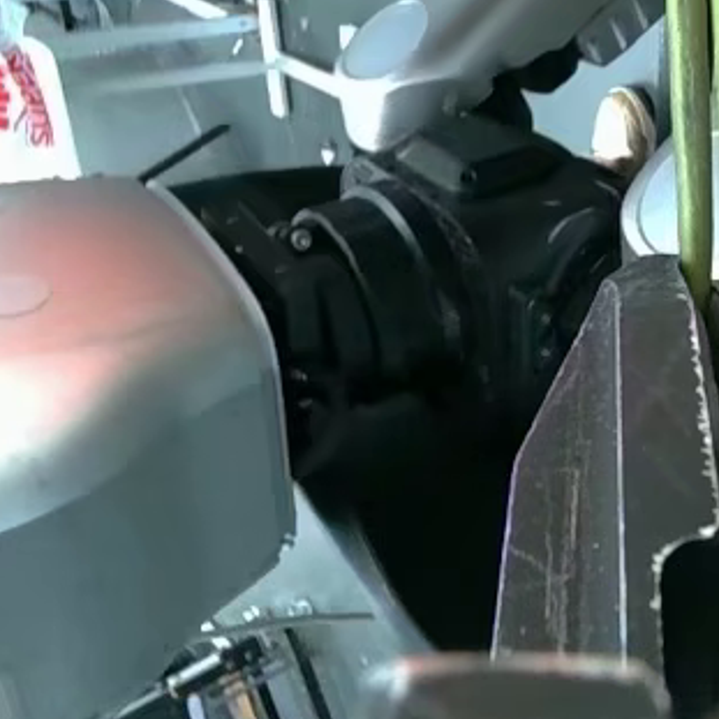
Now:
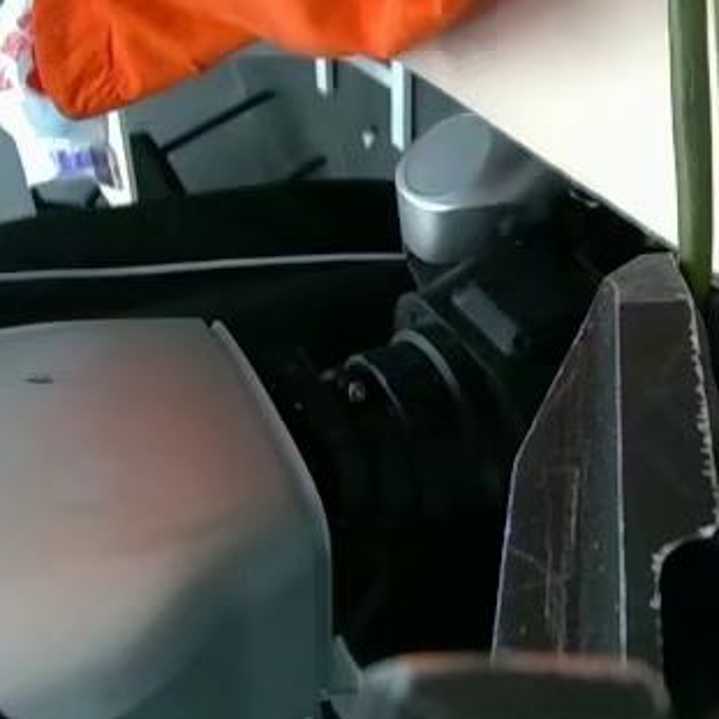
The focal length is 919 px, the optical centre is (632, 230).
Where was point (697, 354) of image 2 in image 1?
on the gripper
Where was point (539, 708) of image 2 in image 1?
on the gripper
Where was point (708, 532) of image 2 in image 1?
on the gripper
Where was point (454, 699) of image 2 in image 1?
on the gripper
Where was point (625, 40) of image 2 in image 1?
out of view
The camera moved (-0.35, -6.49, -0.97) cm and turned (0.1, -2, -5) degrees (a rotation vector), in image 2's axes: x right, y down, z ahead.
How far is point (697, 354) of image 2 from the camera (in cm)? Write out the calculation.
Match in image 1: it moves with the camera, so can't triangulate
Depth ≈ 7.1 cm
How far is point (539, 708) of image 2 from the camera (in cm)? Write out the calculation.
Match in image 1: it moves with the camera, so can't triangulate
Depth ≈ 4.6 cm
